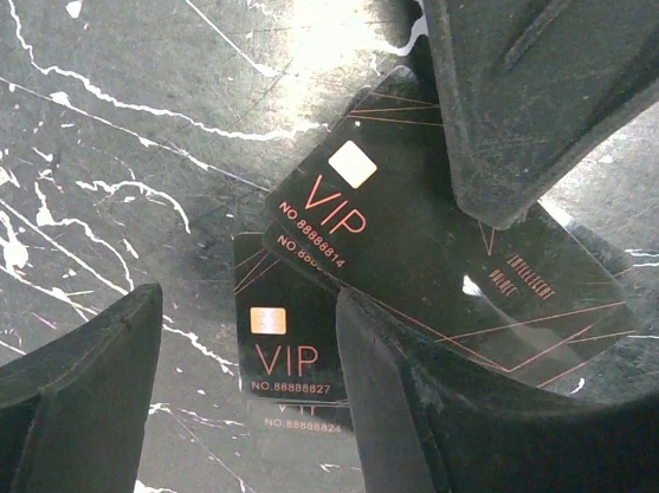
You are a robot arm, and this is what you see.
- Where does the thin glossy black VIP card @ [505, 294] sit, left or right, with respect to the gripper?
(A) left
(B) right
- (B)
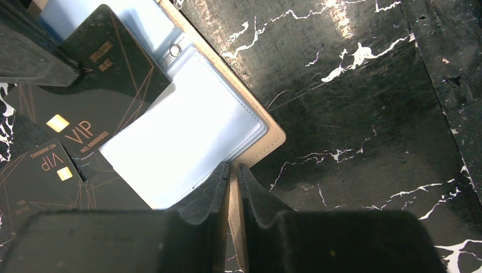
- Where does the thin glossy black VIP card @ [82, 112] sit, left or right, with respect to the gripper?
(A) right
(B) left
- (B)
